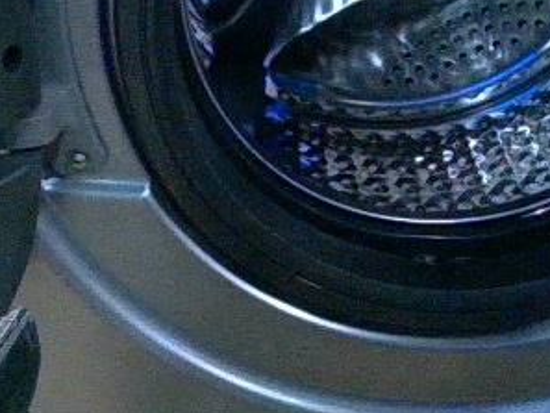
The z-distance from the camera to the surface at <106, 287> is 17 in.
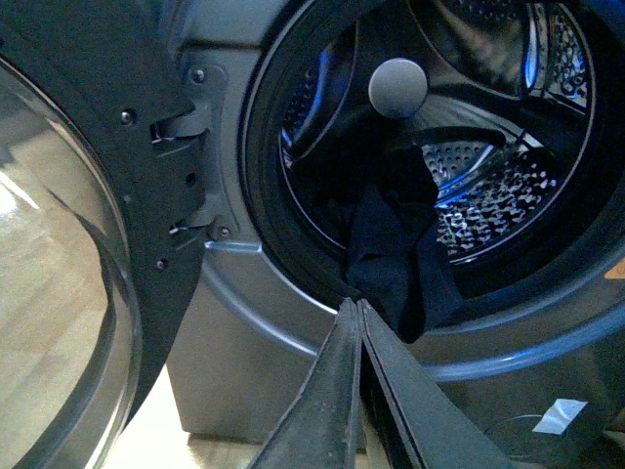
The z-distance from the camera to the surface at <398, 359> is 3 in.
